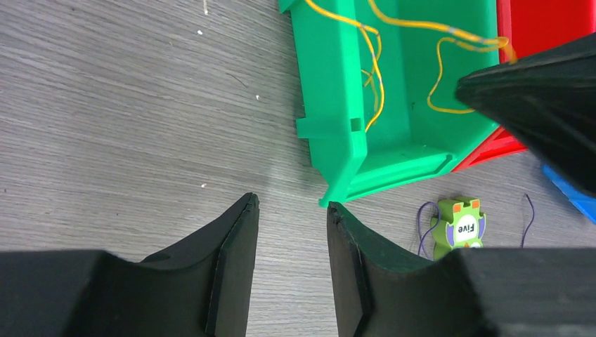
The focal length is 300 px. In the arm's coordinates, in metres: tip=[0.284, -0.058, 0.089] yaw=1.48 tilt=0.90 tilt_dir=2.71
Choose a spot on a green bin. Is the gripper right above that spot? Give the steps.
Green bin: at (419, 140)
Spot straight below the gripper: (251, 190)
Gap right in the image ~ 0.145 m
Gap up in the image ~ 0.037 m
Image right, in the arm's axes = (cos(yaw), sin(yaw)) = (cos(1.48), sin(1.48)) = (0.091, 0.996)
Image up, in the arm's axes = (-sin(yaw), cos(yaw)) = (-0.996, 0.091)
Move = gap right * image right + gap up * image up = 0.145 * (0.091, 0.996) + 0.037 * (-0.996, 0.091) = (-0.024, 0.148) m
Target = tip + move = (0.284, -0.058) + (-0.024, 0.148) = (0.260, 0.090) m
Distance to move = sqrt((-0.024)**2 + 0.148**2) = 0.150 m
Lined up (within 0.02 m)? 0.150 >= 0.02, so no
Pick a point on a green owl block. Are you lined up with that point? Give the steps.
Green owl block: at (458, 233)
Spot straight below the gripper: (251, 190)
Gap right in the image ~ 0.193 m
Gap up in the image ~ -0.049 m
Image right, in the arm's axes = (cos(yaw), sin(yaw)) = (cos(1.48), sin(1.48)) = (0.091, 0.996)
Image up, in the arm's axes = (-sin(yaw), cos(yaw)) = (-0.996, 0.091)
Move = gap right * image right + gap up * image up = 0.193 * (0.091, 0.996) + (-0.049) * (-0.996, 0.091) = (0.066, 0.188) m
Target = tip + move = (0.284, -0.058) + (0.066, 0.188) = (0.350, 0.130) m
Distance to move = sqrt(0.066**2 + 0.188**2) = 0.199 m
Lined up (within 0.02 m)? 0.199 >= 0.02, so no
